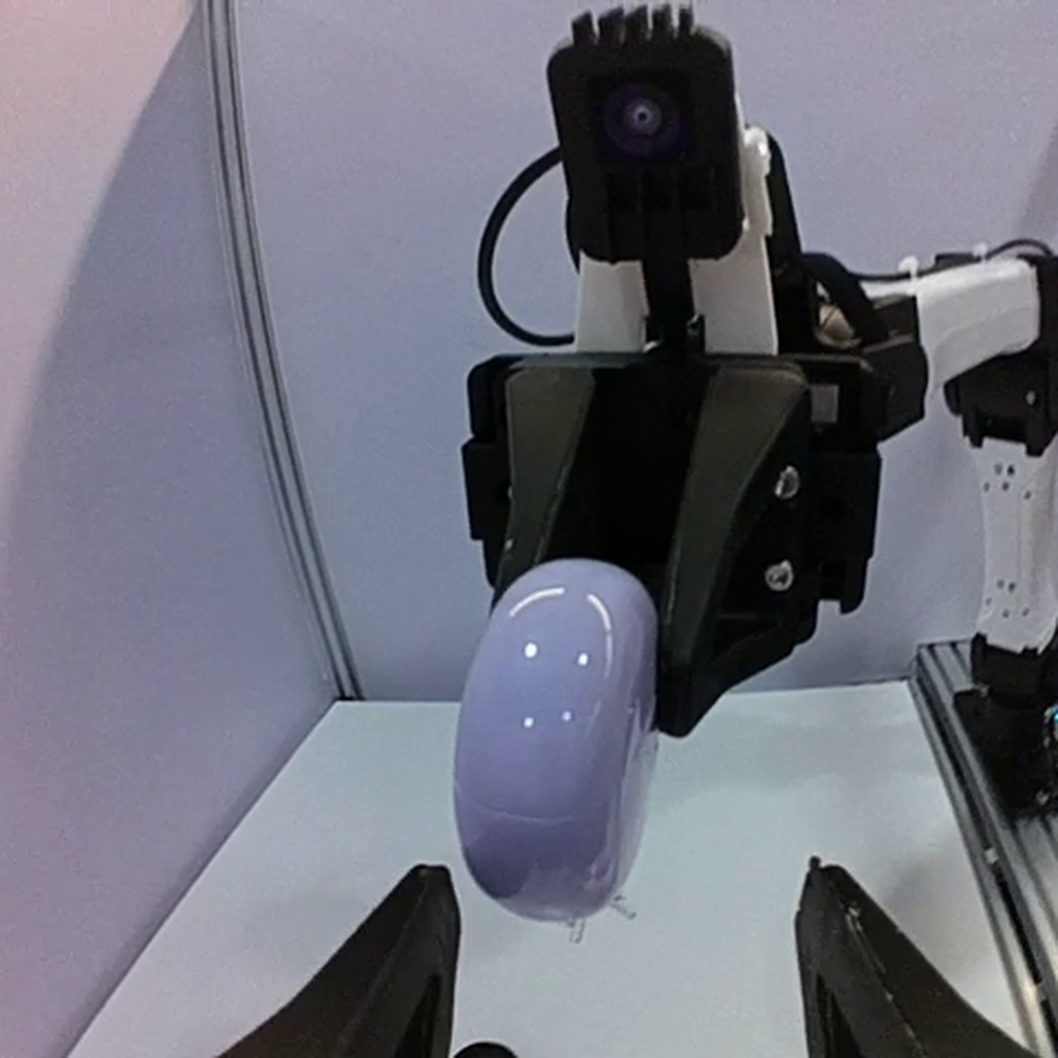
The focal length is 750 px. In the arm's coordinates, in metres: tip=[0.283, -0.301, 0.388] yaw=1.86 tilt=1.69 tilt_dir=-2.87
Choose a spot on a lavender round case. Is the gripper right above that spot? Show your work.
Lavender round case: pixel (554, 743)
Spot straight below the gripper: (626, 905)
Gap right in the picture ≈ -0.005 m
Gap up in the picture ≈ -0.005 m (measured parallel to the ground, though from here the point appears above the landing spot)
Picture right, in the arm's axes = (cos(yaw), sin(yaw)) = (cos(1.86), sin(1.86)) = (-0.285, 0.958)
Picture up, in the arm's axes = (-sin(yaw), cos(yaw)) = (-0.958, -0.285)
Move = gap right × picture right + gap up × picture up = -0.005 × (-0.285, 0.958) + (-0.005) × (-0.958, -0.285) = (0.006, -0.003) m
Target = tip + move = (0.283, -0.301) + (0.006, -0.003) = (0.289, -0.304) m
Length of the move = √(0.006² + (-0.003)²) = 0.007 m
Lined up (within 0.02 m)? 0.007 < 0.02, so yes
